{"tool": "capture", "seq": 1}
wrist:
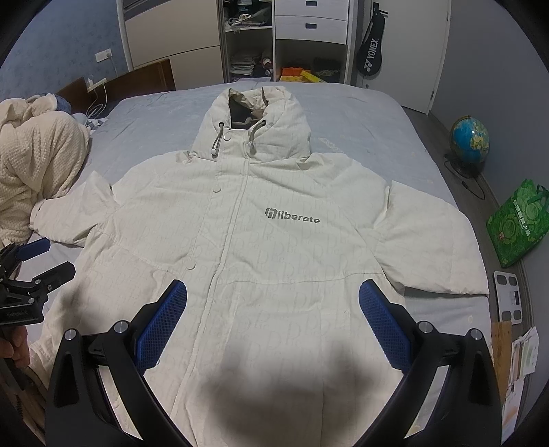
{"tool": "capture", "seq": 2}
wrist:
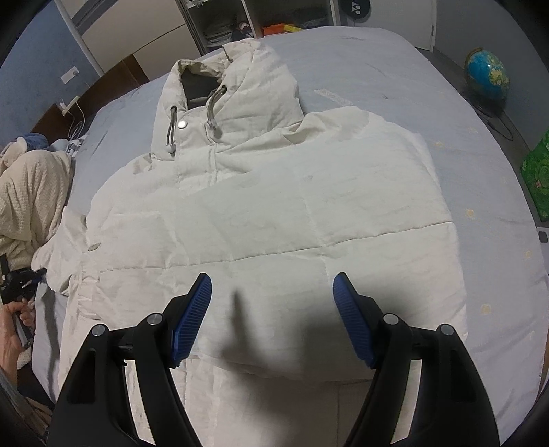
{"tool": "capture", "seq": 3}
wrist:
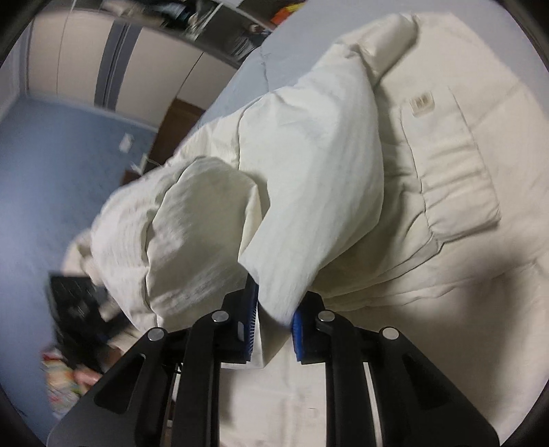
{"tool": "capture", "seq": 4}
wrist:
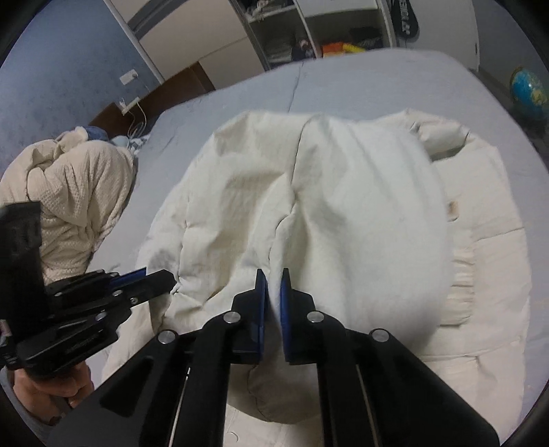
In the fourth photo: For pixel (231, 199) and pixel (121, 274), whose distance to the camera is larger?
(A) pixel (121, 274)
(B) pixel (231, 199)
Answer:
(A) pixel (121, 274)
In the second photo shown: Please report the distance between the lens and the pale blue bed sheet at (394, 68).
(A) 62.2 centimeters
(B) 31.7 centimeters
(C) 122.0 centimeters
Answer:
(B) 31.7 centimeters
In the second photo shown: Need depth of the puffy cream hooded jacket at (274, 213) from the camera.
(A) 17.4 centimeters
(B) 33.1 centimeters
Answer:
(A) 17.4 centimeters
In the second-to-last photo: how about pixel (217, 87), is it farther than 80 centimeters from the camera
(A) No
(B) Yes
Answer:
(B) Yes
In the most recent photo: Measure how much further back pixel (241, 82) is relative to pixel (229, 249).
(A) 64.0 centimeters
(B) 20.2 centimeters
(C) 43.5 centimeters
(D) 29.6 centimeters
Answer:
(A) 64.0 centimeters
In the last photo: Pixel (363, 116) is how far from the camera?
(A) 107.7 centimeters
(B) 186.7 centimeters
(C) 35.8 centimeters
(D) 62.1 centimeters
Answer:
(C) 35.8 centimeters
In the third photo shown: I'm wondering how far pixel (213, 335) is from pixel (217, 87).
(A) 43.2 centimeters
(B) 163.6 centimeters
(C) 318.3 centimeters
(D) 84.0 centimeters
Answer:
(B) 163.6 centimeters
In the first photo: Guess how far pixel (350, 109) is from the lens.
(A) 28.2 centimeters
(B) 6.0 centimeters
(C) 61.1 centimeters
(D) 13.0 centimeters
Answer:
(C) 61.1 centimeters
